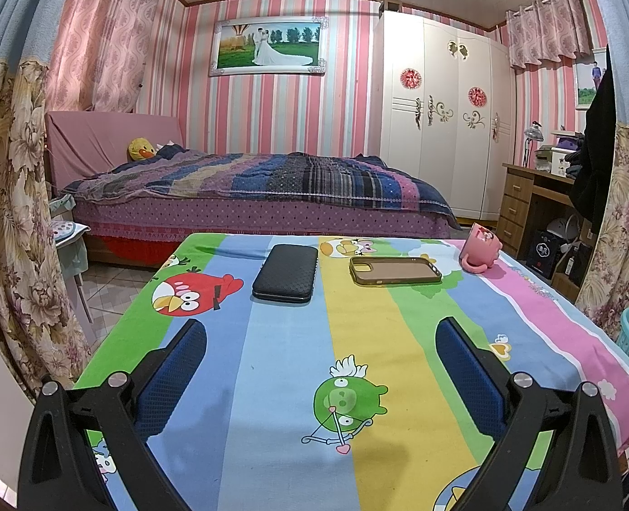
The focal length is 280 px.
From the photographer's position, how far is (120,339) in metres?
0.257

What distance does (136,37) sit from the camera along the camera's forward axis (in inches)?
60.92

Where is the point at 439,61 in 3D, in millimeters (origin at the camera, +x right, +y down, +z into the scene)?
(1236, -1911, 2081)

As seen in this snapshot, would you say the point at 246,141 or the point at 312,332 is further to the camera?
the point at 246,141

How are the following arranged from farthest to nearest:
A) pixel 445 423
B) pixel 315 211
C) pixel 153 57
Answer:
pixel 153 57
pixel 315 211
pixel 445 423

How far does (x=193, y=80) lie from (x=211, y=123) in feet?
2.054

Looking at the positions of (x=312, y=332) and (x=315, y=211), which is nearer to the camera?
(x=312, y=332)

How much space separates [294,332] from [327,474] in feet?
0.568

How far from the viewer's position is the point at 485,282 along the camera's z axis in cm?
43.1

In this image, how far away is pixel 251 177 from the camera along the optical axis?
48.69 inches

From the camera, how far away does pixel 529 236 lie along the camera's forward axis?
177.8 centimetres

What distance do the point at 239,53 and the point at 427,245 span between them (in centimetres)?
324.4

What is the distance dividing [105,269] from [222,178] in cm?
96.4

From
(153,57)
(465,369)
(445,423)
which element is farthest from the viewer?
(153,57)

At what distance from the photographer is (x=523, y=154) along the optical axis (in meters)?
2.197

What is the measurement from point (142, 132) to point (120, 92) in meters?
0.485

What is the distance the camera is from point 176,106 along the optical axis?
2.762m

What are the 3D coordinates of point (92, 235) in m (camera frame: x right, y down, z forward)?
(-1.278, -0.100, 1.238)

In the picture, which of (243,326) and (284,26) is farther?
(284,26)

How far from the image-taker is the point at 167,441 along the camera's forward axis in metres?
0.163

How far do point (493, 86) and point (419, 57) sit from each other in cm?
90.0

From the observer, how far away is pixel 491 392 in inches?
2.43

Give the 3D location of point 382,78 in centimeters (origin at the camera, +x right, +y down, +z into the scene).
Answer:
(64.6, -166.8, 221.6)
